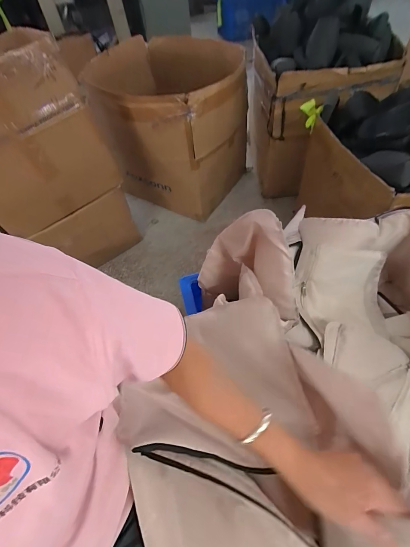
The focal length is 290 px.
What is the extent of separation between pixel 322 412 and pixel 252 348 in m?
0.134

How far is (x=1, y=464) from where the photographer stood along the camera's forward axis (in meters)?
0.187

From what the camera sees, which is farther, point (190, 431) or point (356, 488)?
point (190, 431)

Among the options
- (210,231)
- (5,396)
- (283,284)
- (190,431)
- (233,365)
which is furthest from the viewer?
(210,231)

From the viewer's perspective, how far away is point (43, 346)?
0.180m

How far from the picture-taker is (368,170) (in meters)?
0.845

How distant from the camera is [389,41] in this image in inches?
45.55

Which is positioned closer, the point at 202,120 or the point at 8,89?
the point at 8,89

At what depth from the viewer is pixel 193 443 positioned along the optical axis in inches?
15.00

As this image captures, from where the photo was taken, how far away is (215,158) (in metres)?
1.307

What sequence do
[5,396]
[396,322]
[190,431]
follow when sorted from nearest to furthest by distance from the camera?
[5,396], [190,431], [396,322]

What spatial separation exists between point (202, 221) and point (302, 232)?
31.01 inches

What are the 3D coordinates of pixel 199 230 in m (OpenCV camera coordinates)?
(-0.028, -0.208, 1.417)

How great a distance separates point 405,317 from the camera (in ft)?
2.407

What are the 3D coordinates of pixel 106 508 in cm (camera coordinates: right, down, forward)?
(-11.8, 28.1, 35.1)

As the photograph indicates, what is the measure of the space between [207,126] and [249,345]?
35.23 inches

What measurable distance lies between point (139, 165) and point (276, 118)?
2.058 feet

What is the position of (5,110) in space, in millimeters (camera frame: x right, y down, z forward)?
(-555, -454, 817)

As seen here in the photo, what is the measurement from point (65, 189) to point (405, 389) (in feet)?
3.574

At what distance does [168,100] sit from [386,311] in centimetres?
94.3

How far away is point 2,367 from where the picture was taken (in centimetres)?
16.5

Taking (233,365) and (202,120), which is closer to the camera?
(233,365)

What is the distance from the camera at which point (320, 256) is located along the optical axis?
683mm
